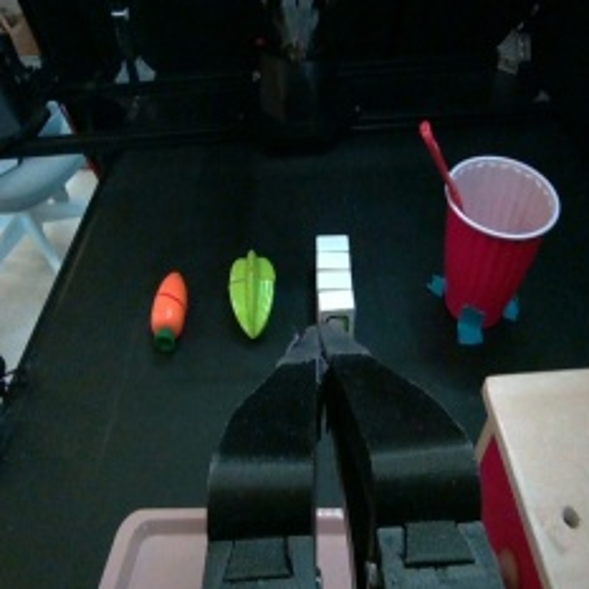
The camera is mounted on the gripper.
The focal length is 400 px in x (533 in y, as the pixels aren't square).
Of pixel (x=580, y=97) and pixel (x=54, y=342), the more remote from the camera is pixel (x=580, y=97).
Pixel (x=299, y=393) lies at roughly 9.6 cm from the camera.
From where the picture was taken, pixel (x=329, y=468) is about 33.9 cm away.
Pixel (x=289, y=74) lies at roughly 57.8 cm from the camera.
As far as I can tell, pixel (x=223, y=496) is 7.1 cm from the camera.
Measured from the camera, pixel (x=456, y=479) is 7.3 cm away.
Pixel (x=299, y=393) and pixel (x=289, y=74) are 54.7 cm apart.
